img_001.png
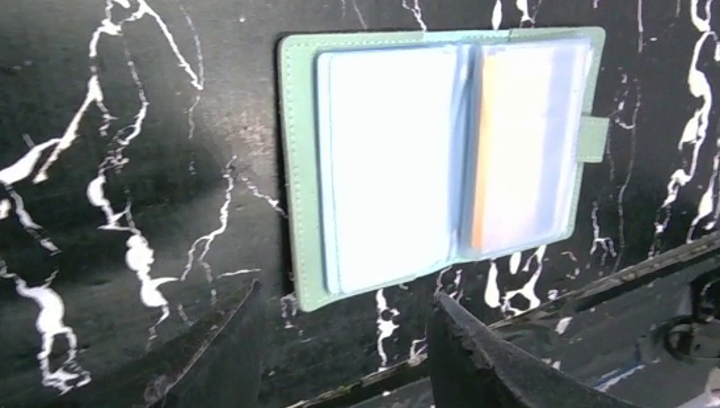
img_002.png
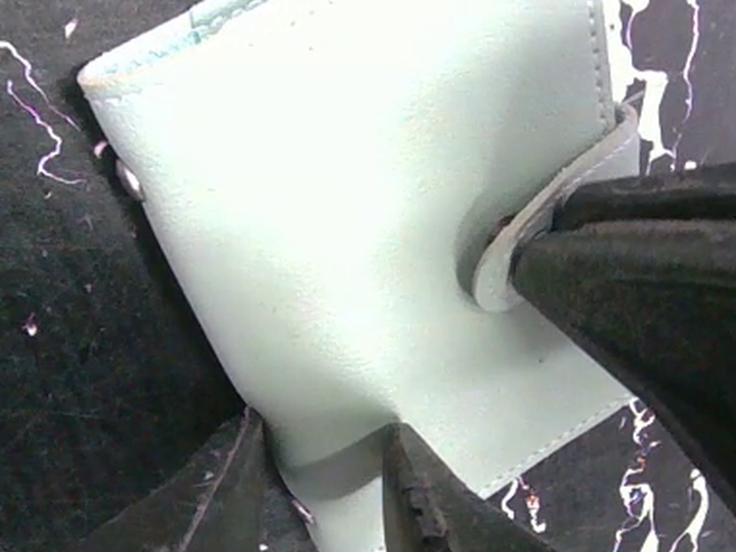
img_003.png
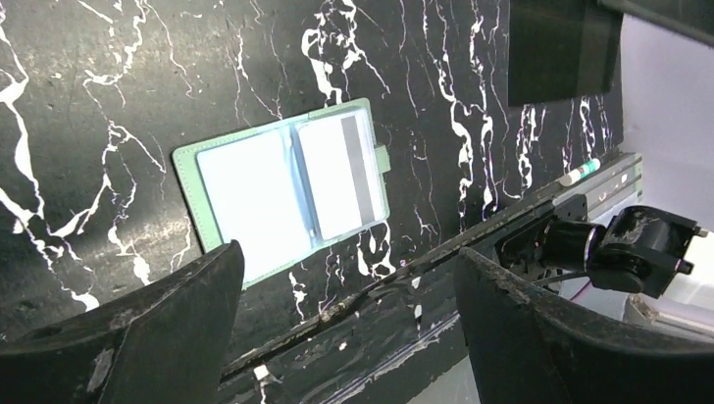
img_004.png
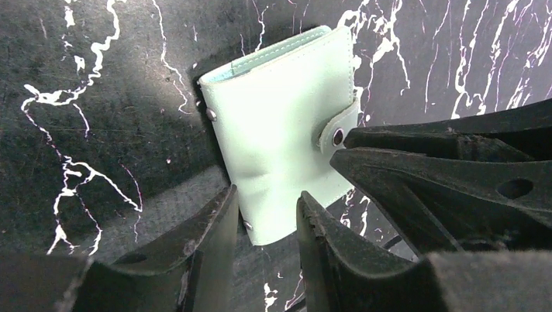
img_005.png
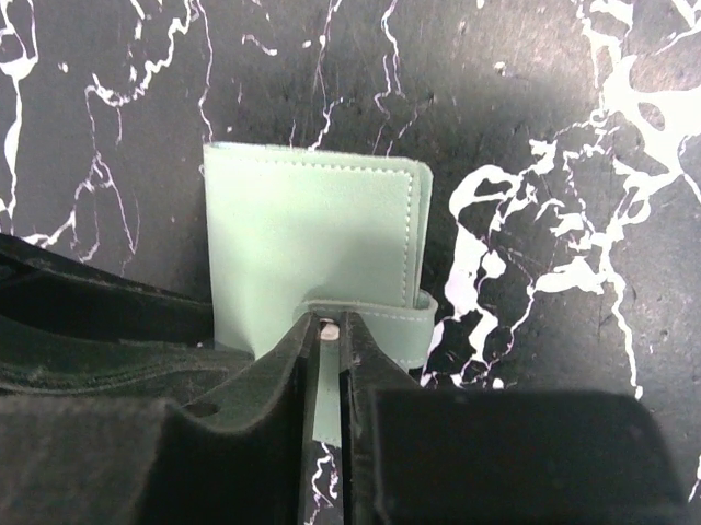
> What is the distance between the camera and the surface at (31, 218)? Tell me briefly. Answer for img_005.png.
Depth: 0.210 meters.
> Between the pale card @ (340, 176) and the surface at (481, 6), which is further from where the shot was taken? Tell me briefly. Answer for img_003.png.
The surface at (481, 6), I'd say.
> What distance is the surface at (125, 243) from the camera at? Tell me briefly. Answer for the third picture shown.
I'd say 0.251 meters.
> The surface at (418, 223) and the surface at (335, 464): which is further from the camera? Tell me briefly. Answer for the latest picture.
The surface at (335, 464) is deeper.
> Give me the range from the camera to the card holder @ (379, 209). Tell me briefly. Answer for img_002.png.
0.127 meters or so.
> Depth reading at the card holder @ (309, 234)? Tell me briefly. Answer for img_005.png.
Depth: 0.154 meters.
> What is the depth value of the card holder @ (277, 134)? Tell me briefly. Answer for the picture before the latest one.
Its depth is about 0.157 meters.
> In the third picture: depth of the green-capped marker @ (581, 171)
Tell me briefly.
Roughly 0.589 meters.
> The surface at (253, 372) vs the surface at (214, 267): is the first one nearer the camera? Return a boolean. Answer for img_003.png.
False
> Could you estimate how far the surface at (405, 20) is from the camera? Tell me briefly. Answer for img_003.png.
0.366 meters.
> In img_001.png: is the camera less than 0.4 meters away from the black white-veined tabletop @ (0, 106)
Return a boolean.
True
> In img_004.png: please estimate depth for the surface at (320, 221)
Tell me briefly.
Approximately 0.102 meters.
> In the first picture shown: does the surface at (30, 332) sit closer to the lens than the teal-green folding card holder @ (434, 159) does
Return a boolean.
True
